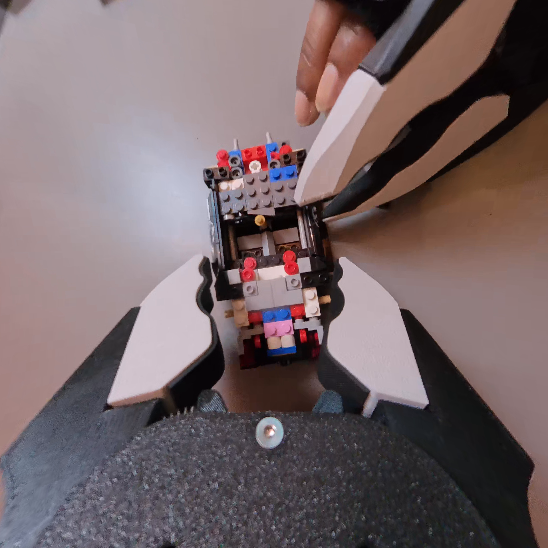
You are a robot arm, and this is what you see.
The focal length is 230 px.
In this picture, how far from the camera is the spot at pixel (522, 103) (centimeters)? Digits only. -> 10.3
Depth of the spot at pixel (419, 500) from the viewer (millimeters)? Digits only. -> 41
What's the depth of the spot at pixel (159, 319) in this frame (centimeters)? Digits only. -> 8.1
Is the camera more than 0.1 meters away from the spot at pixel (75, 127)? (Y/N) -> Y
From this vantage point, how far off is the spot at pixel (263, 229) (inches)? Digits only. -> 5.6
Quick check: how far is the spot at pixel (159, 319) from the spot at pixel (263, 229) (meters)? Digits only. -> 0.082
